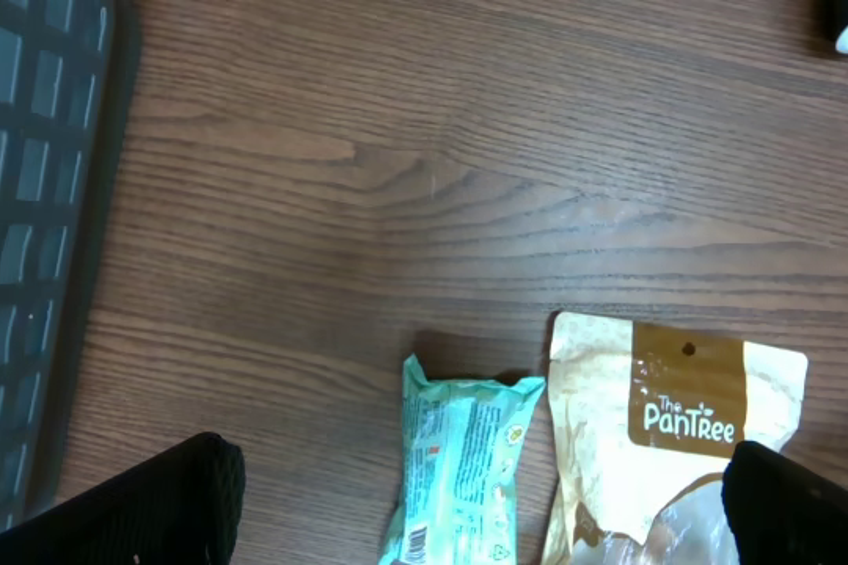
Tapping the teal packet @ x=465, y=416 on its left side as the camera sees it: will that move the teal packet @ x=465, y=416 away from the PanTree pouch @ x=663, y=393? No.
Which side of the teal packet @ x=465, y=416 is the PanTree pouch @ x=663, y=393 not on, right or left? Left.
